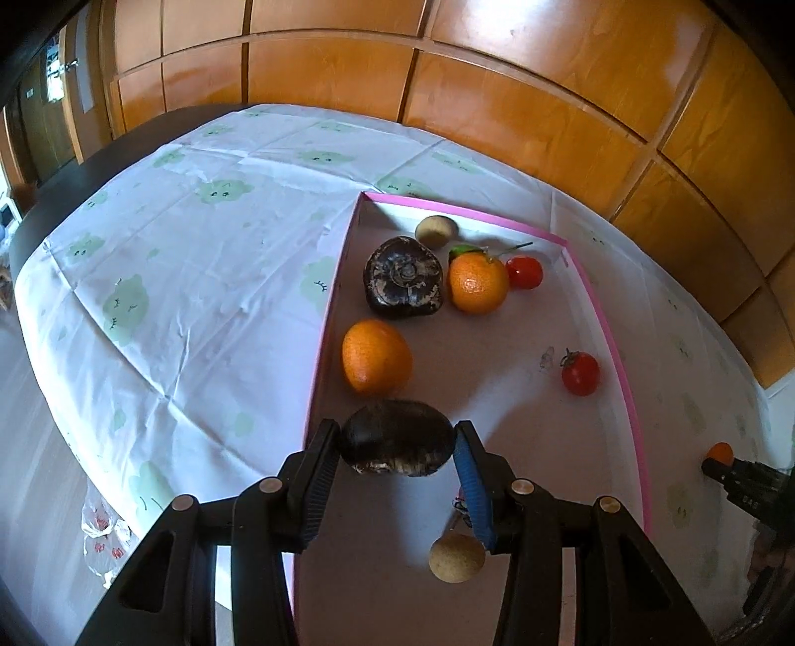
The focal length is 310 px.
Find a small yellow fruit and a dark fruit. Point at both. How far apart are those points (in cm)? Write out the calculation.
Small yellow fruit: pixel (456, 557), depth ≈ 10.3 cm
Dark fruit: pixel (390, 436), depth ≈ 10.3 cm
Offset in the image plane ≈ 6.3 cm
Depth offset = 10.3 - 10.3 = 0.0 cm
Distance = sqrt(offset in the image plane^2 + depth offset^2) = sqrt(6.3^2 + 0.0^2) = 6.3 cm
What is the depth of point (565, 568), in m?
0.121
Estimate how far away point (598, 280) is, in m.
0.274
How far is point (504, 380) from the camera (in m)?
0.179
